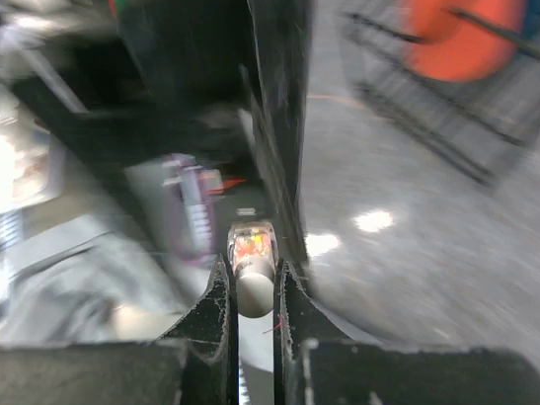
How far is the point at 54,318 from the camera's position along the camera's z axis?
0.52 meters

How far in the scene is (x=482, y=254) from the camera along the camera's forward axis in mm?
430

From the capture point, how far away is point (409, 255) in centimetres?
45.4

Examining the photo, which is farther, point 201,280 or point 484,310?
point 201,280

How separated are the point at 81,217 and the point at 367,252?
401mm

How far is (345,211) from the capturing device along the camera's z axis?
491 millimetres

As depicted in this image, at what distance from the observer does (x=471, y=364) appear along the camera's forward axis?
0.111ft

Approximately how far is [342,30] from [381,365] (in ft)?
1.95

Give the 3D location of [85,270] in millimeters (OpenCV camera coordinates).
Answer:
(-248, 91, 510)

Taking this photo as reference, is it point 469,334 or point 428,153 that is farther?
point 428,153

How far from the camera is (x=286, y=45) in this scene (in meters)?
0.13

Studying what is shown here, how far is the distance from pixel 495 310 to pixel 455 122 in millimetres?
223

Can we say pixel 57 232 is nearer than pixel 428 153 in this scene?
No

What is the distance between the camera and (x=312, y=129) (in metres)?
0.53

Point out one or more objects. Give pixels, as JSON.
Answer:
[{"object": "cap", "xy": [255, 290]}]

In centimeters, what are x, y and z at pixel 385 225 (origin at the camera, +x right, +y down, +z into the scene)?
(14.1, 2.8, 47.1)

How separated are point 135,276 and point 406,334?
14.01 inches

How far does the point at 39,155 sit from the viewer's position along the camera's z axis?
0.64 m
